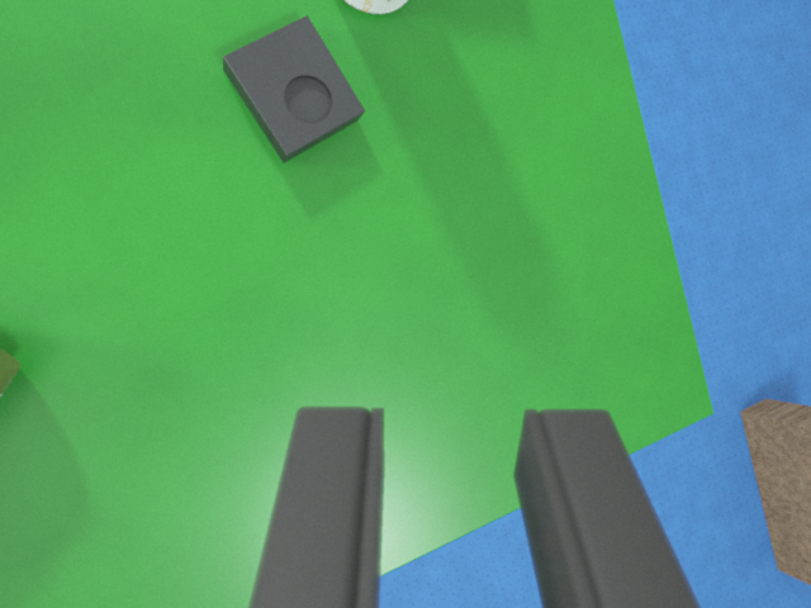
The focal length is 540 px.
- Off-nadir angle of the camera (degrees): 19
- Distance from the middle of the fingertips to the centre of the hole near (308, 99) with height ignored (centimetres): 15.6
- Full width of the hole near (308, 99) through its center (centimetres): 3.0
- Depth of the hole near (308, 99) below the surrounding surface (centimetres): 0.4
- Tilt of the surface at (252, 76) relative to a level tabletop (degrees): 0
